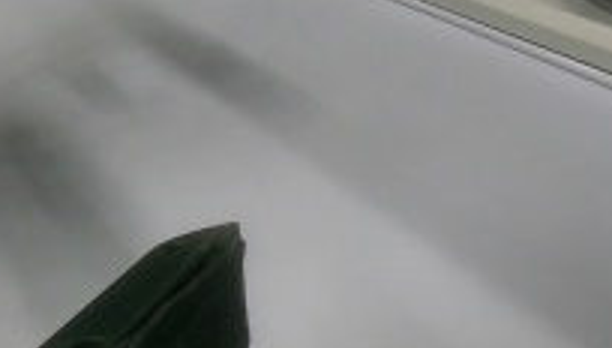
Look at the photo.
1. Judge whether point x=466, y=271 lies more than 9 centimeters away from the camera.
yes
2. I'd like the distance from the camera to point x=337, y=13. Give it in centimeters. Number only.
29.9
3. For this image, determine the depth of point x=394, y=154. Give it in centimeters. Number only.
22.2
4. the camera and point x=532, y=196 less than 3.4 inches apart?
no
